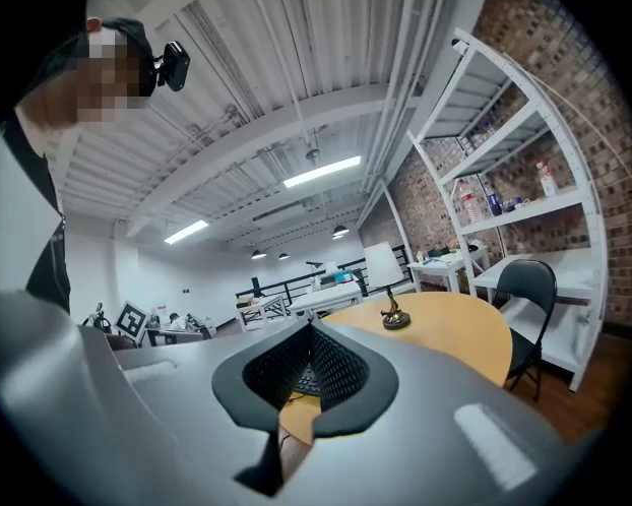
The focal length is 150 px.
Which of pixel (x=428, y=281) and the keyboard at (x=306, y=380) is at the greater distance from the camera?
pixel (x=428, y=281)

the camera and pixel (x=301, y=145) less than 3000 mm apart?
yes

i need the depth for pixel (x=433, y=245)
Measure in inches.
91.1

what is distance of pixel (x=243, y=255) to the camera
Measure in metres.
5.903

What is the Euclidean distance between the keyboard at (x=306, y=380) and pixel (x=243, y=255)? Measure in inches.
244.8

